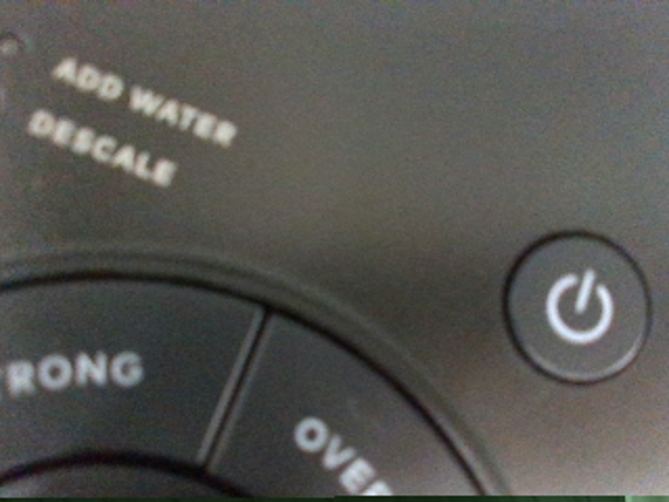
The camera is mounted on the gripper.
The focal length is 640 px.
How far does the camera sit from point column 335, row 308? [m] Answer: 0.051
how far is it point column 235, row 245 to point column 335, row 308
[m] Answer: 0.009
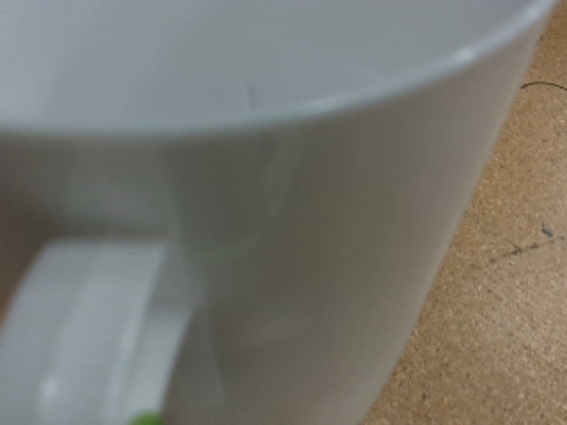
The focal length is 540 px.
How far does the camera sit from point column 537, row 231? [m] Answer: 0.260
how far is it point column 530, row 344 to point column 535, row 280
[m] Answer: 0.032
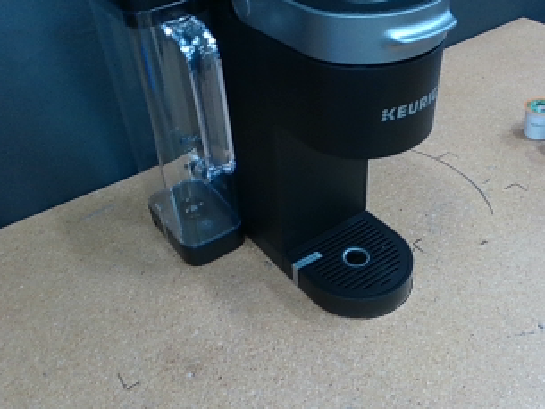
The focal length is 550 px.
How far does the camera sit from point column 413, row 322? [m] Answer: 0.535
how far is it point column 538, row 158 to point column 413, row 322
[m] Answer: 0.338
